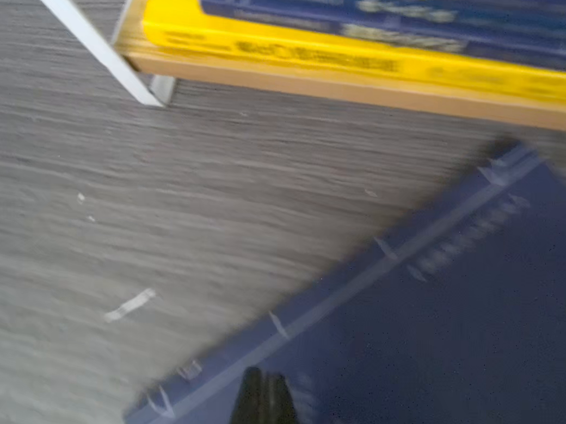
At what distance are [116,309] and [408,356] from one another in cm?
11.9

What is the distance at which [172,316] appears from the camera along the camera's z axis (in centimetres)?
15.6

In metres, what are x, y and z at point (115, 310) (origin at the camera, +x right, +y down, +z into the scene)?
(-0.072, 0.039, 0.159)

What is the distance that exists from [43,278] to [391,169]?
0.16 meters

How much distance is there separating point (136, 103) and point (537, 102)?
17.2 cm

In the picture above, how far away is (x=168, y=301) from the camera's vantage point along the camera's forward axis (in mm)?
157

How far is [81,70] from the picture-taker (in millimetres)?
192

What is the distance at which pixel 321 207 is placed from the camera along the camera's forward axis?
0.16m

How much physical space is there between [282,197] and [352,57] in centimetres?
6.3

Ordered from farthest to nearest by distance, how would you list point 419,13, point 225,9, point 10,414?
point 10,414 > point 225,9 > point 419,13

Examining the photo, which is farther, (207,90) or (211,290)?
(207,90)

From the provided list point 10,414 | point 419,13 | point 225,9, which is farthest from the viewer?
point 10,414

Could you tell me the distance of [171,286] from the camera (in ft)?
0.52

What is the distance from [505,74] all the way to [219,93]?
12.2cm

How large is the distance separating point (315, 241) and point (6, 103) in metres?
0.18

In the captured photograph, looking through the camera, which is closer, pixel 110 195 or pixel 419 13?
pixel 419 13

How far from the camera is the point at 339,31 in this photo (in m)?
0.12

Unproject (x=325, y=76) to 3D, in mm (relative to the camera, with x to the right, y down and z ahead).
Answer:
(15, -47, 133)

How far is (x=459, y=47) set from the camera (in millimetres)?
110

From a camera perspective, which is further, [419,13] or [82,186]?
[82,186]

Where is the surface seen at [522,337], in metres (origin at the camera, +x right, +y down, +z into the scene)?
(0.082, 0.040, 0.132)

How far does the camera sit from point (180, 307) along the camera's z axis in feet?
0.51

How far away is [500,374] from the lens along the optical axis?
13.0 centimetres
